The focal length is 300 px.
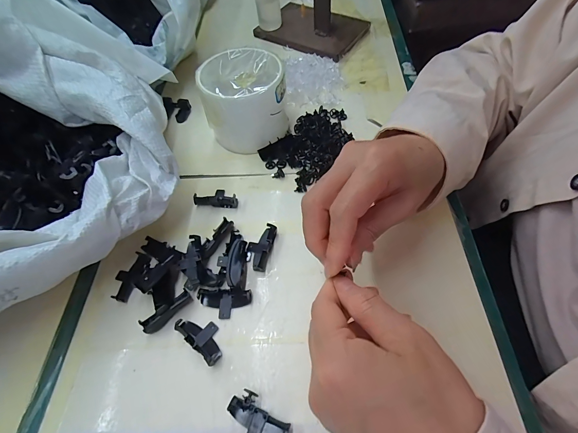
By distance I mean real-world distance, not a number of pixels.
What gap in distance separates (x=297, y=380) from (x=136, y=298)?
5.71 inches

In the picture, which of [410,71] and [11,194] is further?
[410,71]

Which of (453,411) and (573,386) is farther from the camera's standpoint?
(573,386)

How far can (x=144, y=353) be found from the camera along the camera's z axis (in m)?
0.23

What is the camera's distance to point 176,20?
347 mm

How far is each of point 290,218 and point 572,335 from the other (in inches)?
8.47

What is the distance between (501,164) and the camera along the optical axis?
11.78 inches

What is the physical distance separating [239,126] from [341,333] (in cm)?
22.6

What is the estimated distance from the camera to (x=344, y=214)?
0.17m

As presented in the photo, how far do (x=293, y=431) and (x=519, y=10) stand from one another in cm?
80.6

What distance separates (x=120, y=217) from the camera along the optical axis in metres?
0.23

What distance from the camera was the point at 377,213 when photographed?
0.20 metres

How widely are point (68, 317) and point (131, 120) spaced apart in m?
0.17

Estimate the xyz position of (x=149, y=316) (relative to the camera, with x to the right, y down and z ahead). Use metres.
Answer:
(-0.111, 0.079, 0.236)

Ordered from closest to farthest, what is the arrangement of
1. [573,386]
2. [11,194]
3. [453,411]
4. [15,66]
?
1. [453,411]
2. [573,386]
3. [11,194]
4. [15,66]

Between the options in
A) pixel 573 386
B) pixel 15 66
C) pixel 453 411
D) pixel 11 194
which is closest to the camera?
pixel 453 411

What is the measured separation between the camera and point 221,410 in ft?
0.66

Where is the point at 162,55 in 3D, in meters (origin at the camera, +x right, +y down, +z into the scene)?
(-0.145, -0.184, 0.340)

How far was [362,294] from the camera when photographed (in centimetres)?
16.8

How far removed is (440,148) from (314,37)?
1.029ft

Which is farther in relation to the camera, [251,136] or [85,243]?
[251,136]

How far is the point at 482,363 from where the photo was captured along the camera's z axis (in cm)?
21.0

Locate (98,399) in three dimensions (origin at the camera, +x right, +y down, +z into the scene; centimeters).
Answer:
(-13.5, 13.1, 21.2)
